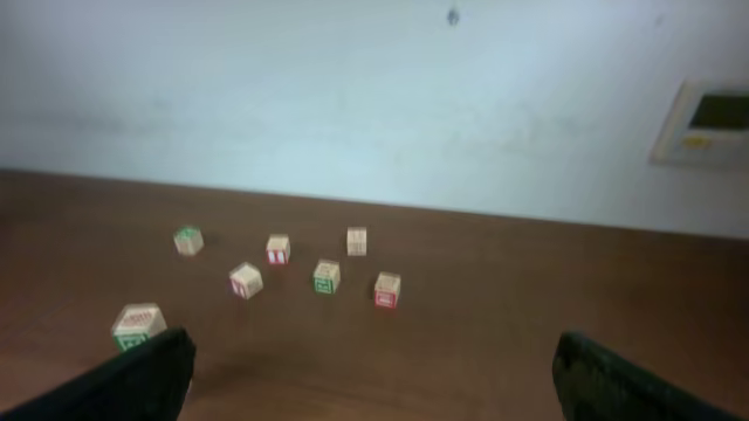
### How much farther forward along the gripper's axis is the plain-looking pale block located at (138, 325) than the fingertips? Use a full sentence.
The plain-looking pale block located at (138, 325) lies ahead of the gripper tips, along the gripper axis, by 19.1 centimetres.

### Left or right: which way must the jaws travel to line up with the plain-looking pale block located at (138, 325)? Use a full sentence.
Relative to my fingers, the plain-looking pale block located at (138, 325) is on my left.

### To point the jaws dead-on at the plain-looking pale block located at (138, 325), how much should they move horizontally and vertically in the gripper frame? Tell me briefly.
It's 21.0 centimetres left and 16.4 centimetres down.

